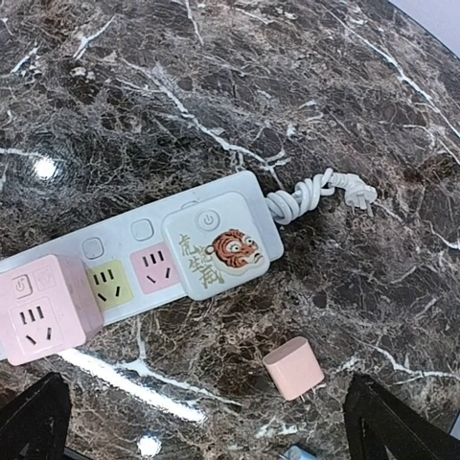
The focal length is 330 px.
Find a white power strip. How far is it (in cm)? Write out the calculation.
Position in the image: (115, 244)
Edge pixels: (93, 225), (127, 317)
Span in the image = √((127 − 93)² + (317 − 225)²) = 98 px
Actual span ≈ 7.7 cm
Depth = focal length × actual span / span in the image = 330 × 7.7 / 98 = 25.9 cm
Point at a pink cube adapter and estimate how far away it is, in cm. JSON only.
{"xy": [291, 364], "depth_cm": 25.9}
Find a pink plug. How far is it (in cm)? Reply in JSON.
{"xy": [45, 311], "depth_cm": 17.9}
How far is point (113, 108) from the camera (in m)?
0.29
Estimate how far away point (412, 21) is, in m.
0.38
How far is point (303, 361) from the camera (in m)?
0.26
